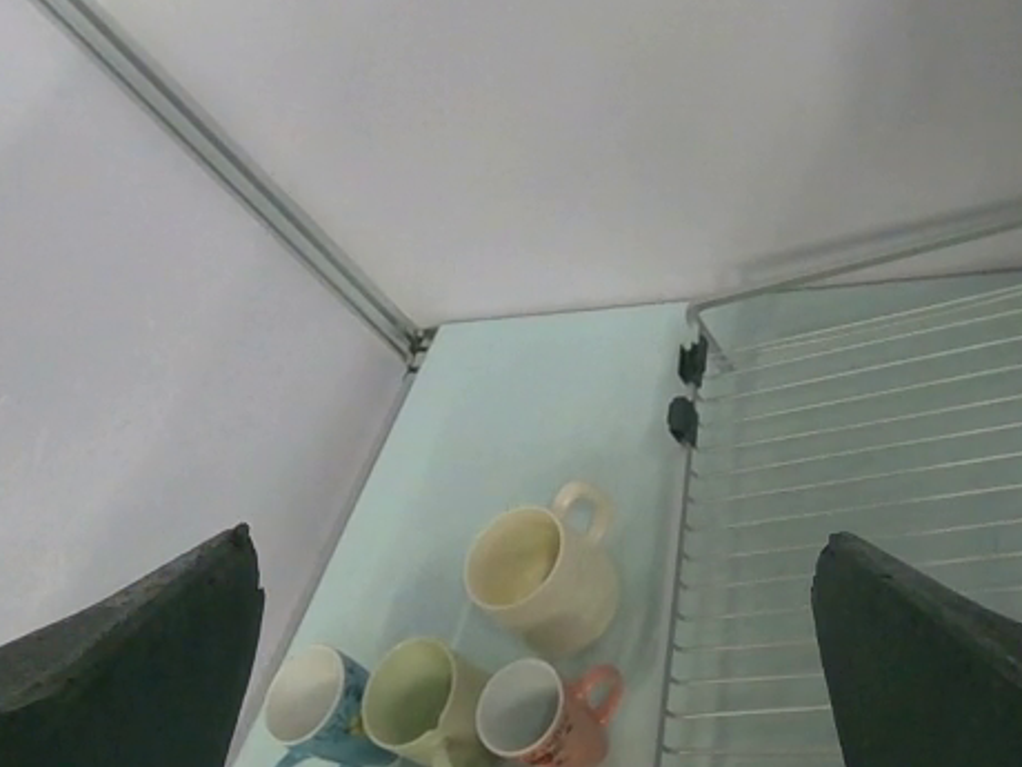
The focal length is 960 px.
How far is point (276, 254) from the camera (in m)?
1.03
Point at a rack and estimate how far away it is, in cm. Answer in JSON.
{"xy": [914, 419], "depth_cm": 72.0}
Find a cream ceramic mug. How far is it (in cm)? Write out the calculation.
Position in the image: (540, 570)
Edges: (505, 514), (610, 619)
Size in the image = √((610 − 505)² + (619 − 514)²) = 148 px
True size ≈ 11.8 cm
Distance from the camera = focal length × true size ÷ size in the image = 960 × 11.8 ÷ 148 = 76.5 cm
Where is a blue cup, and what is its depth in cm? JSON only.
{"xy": [312, 708], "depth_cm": 75.3}
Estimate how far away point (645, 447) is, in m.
0.85
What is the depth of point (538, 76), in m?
0.74
